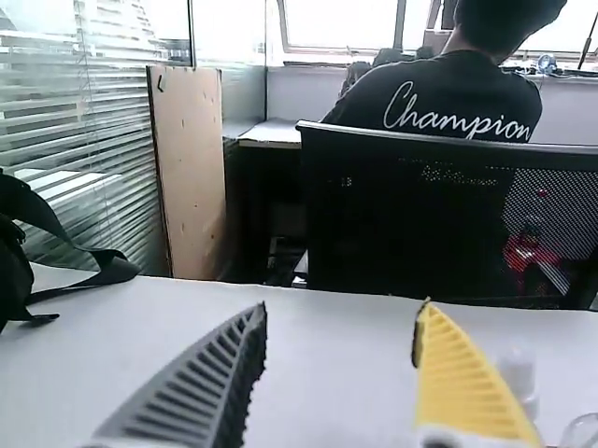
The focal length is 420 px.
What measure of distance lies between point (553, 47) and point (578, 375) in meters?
2.02

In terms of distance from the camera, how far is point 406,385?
33.3 centimetres

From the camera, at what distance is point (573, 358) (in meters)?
0.37

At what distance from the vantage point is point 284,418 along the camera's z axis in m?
0.30

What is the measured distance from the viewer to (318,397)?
1.038 feet

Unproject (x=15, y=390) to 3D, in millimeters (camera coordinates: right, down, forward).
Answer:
(-195, 120, 297)

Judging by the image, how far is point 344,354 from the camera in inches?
13.95

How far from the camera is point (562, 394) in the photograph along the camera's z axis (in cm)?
33.4

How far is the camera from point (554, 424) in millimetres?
310

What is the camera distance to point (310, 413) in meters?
0.30

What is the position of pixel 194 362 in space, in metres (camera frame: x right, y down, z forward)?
(-0.021, 0.031, 0.093)

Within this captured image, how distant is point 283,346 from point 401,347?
0.10m

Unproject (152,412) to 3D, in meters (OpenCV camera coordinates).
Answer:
(-0.026, 0.036, 0.080)

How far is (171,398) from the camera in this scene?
0.08 metres
